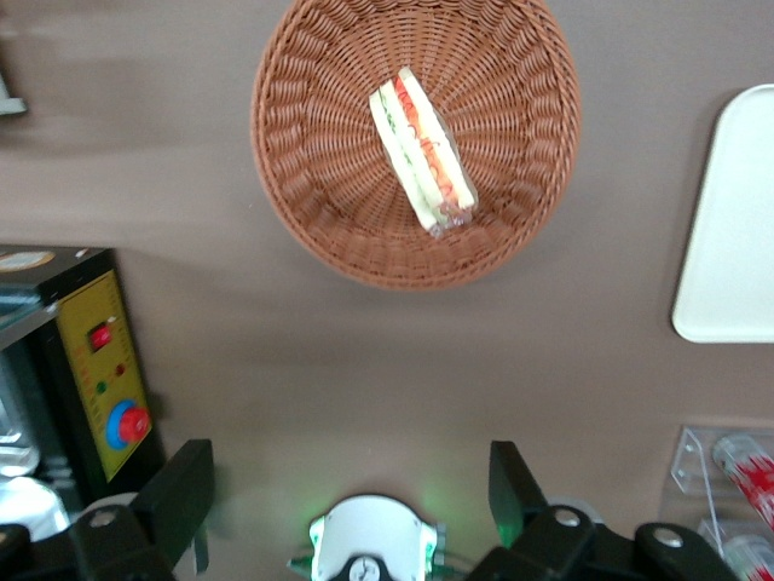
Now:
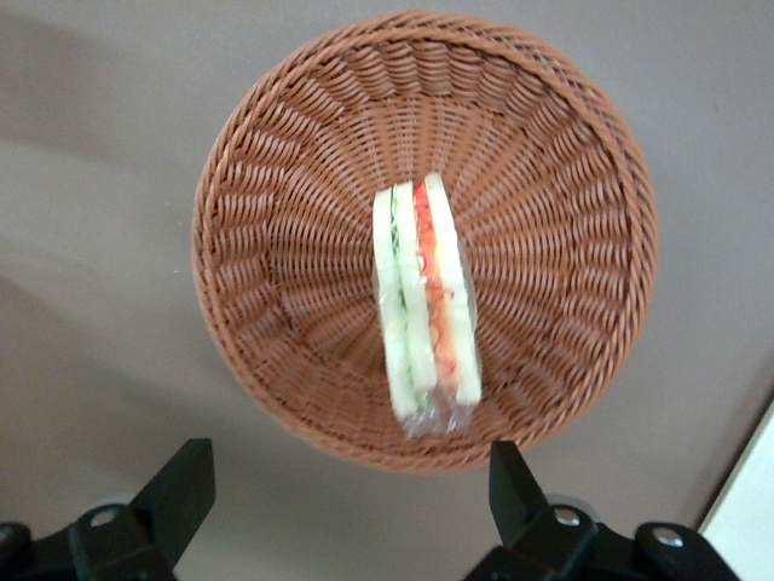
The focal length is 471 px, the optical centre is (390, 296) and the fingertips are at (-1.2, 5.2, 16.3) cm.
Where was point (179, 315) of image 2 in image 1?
[263, 236]
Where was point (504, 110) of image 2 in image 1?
[440, 2]
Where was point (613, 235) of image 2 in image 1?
[543, 67]
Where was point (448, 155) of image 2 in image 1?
[410, 51]
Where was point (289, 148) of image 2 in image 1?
[300, 87]
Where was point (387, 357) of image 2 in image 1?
[409, 197]
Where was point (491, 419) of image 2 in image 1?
[500, 230]
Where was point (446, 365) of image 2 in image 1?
[446, 187]
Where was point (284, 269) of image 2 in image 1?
[324, 176]
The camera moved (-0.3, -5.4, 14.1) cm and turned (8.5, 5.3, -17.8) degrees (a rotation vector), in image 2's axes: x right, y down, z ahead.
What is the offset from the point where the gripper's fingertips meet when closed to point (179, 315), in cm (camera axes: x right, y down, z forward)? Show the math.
Match in image 1: (263, 236)
Lens distortion: small
With the camera's turn undone = (263, 236) rotated by (-8.5, -5.3, 17.8) degrees = (232, 261)
Shift in y = 261 − 315 = -54 px
Pixels from centre = 261 − 296 = -35 px
Depth = (focal length × move down − pixels from centre × move ahead) / shift = (471 × (-5.4) − (-35) × 14.1) / (-54) = (-2543.4 − (-493.5)) / (-54) = -2049.9 / (-54) = 38.0 cm
Right of the camera = (x − centre x) × depth / focal length = (179 − 390) × 38.0 / 471 = -17.0 cm
Down from the camera = (y − centre y) × depth / focal length = (315 − 296) × 38.0 / 471 = 1.5 cm
Offset = (right, down, depth) − fingertips = (-17.0, 1.5, 38.0) − (-1.2, 5.2, 16.3) = (-15.8, -3.7, 21.7) cm
Is that point where the fingertips would close? no
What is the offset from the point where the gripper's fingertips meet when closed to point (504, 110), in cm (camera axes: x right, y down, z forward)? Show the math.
Match in image 1: (440, 2)
Lens distortion: small
With the camera's turn undone = (440, 2) rotated by (-8.5, -5.3, 17.8) degrees = (465, 113)
Shift in x = 465 − 504 = -39 px
Pixels from centre = 465 − 390 = 75 px
Depth = (focal length × move right − pixels from centre × move ahead) / shift = (471 × (-0.3) − 75 × 14.1) / (-39) = (-141.3 − 1057.5) / (-39) = -1198.8 / (-39) = 30.7 cm
Right of the camera = (x − centre x) × depth / focal length = (504 − 390) × 30.7 / 471 = 7.4 cm
Down from the camera = (y − centre y) × depth / focal length = (110 − 296) × 30.7 / 471 = -12.1 cm
Offset = (right, down, depth) − fingertips = (7.4, -12.1, 30.7) − (-1.2, 5.2, 16.3) = (8.6, -17.3, 14.4) cm
Is that point where the fingertips would close? no
